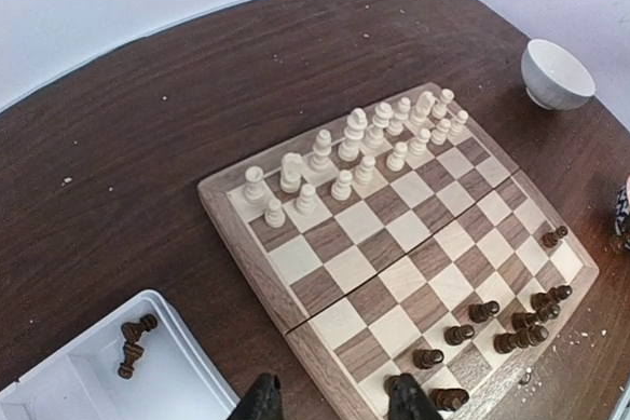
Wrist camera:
end effector aim correction toward the white tray at column 71, row 402:
20 cm left / 14 cm down
sensor-to-small dark brown wooden pawn at column 426, row 358 distance:
23 cm
the small dark brown wooden pawn at column 426, row 358 lateral offset from jaws:
6 cm right
the board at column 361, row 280 approach-axis distance ahead of gripper:
16 cm
the board sideways distance from gripper:
2 cm right
